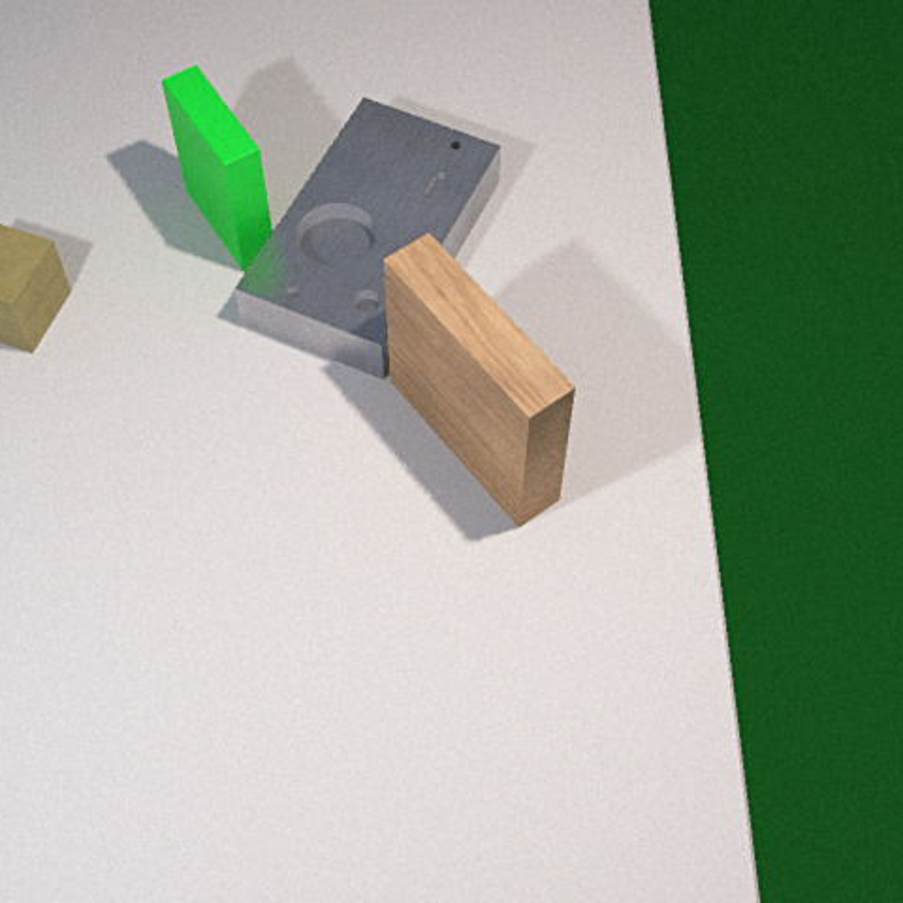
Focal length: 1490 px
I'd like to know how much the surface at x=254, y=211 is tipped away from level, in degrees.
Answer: 90
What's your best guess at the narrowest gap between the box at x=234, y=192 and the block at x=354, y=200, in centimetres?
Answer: 0.4
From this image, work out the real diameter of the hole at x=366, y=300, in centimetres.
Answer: 1.5
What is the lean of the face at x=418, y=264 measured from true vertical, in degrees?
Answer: 90
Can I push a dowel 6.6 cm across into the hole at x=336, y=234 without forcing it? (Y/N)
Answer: N
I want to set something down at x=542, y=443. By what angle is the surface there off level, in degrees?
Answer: 90
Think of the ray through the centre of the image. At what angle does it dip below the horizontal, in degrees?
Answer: 59
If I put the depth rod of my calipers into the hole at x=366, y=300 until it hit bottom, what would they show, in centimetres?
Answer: 0.8
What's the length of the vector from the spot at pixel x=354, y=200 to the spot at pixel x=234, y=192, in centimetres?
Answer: 7.6
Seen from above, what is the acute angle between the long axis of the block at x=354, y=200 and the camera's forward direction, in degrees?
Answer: 25
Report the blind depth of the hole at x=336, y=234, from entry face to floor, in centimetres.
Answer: 1.3
